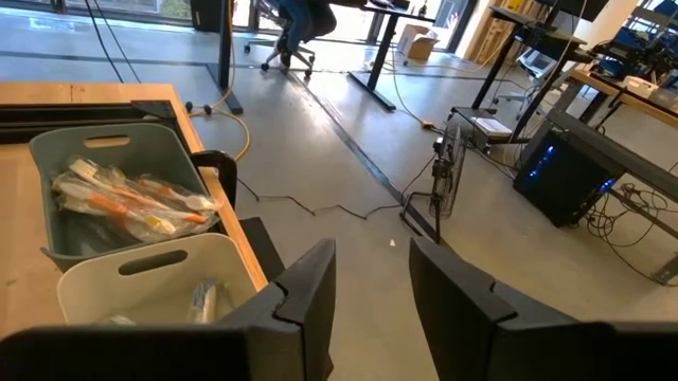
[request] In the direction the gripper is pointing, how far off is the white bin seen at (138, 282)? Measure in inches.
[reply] 6.6 inches
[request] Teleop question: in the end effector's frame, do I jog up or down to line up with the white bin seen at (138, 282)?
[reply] down
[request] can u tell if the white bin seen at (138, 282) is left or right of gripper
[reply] left
